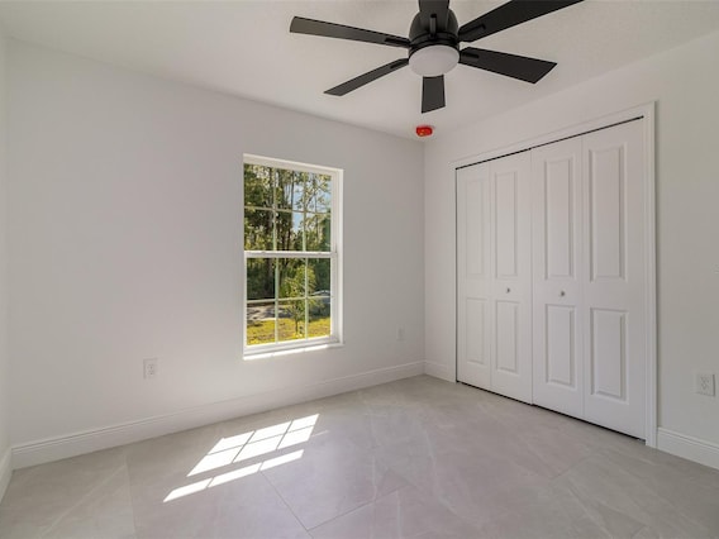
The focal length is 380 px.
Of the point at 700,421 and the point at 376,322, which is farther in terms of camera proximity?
the point at 376,322

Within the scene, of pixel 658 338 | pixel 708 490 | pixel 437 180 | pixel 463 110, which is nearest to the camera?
pixel 708 490

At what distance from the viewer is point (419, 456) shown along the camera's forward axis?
2316 millimetres

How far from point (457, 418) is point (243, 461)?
157 cm

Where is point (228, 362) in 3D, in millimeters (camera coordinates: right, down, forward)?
(-1001, 711, 2890)

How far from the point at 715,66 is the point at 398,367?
3.19 metres

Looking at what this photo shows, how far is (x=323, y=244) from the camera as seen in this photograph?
3.50 metres

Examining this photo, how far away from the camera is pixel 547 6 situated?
4.84ft

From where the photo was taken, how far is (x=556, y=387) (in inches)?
117

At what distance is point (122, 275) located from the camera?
2.47m

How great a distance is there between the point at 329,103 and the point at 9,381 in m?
2.78

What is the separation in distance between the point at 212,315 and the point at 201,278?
28 cm

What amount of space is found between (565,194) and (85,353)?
3506 mm

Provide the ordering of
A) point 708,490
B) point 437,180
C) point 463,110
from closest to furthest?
point 708,490
point 463,110
point 437,180

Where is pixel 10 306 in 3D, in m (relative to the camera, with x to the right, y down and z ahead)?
(-2.00, 0.21, 2.16)

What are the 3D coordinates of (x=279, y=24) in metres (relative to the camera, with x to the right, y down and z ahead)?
(-0.43, -1.32, 2.04)

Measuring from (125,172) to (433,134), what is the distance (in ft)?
9.01

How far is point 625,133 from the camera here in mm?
2569

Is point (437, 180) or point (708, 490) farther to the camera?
point (437, 180)

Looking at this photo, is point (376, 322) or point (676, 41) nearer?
point (676, 41)

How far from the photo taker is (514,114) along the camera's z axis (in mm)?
3217

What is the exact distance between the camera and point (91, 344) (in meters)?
2.38

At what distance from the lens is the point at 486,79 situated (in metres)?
2.65
